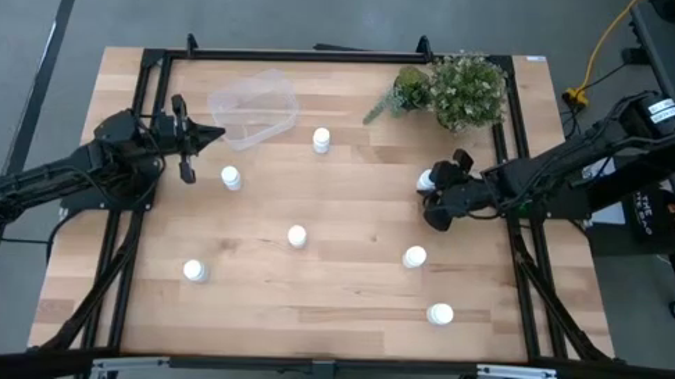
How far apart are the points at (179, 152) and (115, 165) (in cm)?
12.1
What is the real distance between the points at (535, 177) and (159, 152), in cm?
72.2
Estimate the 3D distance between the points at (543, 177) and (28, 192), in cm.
97.8
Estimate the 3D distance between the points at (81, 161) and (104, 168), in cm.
5.4
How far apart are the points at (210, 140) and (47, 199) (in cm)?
35.5
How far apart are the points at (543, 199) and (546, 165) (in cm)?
15.0
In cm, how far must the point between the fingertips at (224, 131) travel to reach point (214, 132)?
2.1
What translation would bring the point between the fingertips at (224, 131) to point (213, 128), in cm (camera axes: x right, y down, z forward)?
-2.1, -0.6, -0.9
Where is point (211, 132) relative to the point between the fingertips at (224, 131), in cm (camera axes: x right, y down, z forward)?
-2.6, 0.3, 0.0
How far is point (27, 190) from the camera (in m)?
0.85
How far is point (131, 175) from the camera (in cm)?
93.5
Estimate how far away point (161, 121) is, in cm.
83.5
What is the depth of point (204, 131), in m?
0.91
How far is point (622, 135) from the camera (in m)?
0.72
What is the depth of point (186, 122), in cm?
90.9
